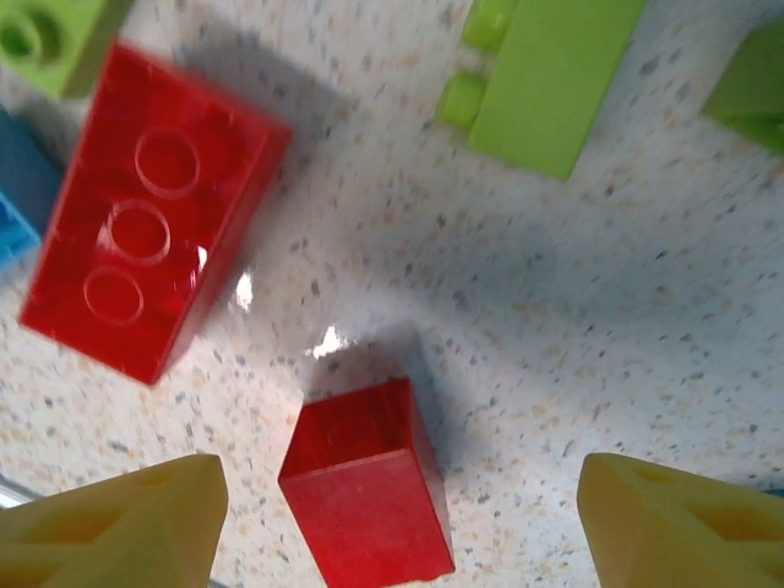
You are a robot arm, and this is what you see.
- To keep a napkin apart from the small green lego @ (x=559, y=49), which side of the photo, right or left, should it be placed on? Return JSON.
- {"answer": "left"}
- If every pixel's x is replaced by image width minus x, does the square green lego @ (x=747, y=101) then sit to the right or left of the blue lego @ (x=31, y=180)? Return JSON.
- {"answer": "left"}
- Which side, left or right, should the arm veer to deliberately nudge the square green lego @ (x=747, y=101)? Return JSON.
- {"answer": "right"}
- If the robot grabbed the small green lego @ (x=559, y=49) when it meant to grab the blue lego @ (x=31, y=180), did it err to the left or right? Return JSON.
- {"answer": "right"}
